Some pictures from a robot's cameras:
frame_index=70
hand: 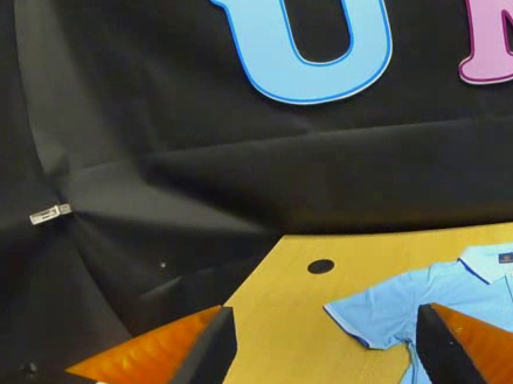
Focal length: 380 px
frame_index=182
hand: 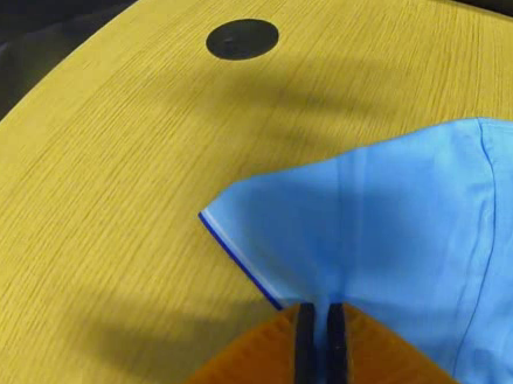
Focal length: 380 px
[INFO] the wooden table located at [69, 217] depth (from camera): 183 mm
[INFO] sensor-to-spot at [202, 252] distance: 169 mm
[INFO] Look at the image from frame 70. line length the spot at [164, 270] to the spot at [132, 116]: 385 mm
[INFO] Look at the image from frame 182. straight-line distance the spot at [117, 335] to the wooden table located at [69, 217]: 74 mm
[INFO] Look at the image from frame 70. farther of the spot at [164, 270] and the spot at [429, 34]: the spot at [164, 270]
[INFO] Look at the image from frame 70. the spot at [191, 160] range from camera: 760 mm
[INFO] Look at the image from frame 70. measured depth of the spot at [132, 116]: 751 mm
